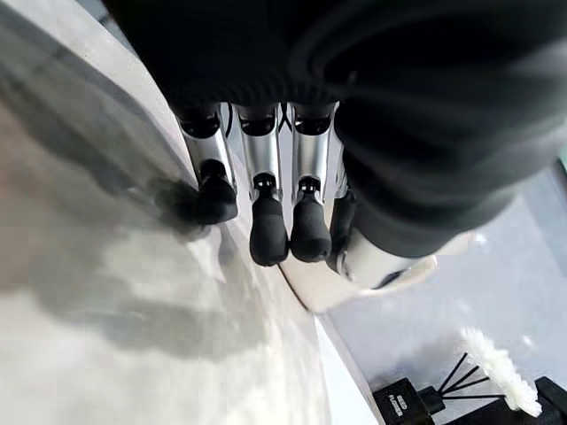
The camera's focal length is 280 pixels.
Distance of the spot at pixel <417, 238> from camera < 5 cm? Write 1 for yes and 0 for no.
0

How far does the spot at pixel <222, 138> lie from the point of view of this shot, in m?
0.120 m or so.

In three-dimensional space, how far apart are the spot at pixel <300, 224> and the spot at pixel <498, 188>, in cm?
About 7.7 cm apart.

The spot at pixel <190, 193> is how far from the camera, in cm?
11.3 cm or so.

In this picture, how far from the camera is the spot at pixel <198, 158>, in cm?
Roughly 11.6 cm from the viewpoint.

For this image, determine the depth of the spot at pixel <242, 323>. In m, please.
I'd estimate 0.094 m.

